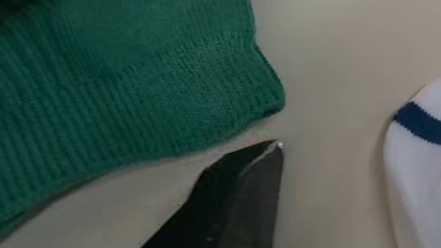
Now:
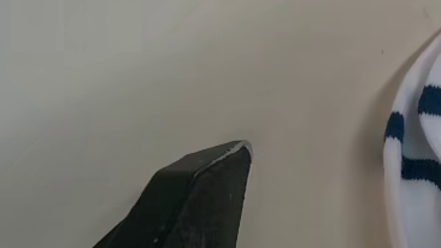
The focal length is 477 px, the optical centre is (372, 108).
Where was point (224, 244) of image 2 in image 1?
on the gripper
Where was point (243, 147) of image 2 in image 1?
on the gripper
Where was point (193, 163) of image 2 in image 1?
on the gripper
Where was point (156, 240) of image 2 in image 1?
on the gripper
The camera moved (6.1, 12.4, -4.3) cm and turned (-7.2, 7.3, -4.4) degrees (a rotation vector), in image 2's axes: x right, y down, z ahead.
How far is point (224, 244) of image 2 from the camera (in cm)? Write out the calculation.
Match in image 1: it moves with the camera, so can't triangulate
Depth by eye ≈ 8.3 cm
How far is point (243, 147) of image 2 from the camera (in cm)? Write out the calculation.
Match in image 1: it moves with the camera, so can't triangulate
Depth by eye ≈ 9.8 cm
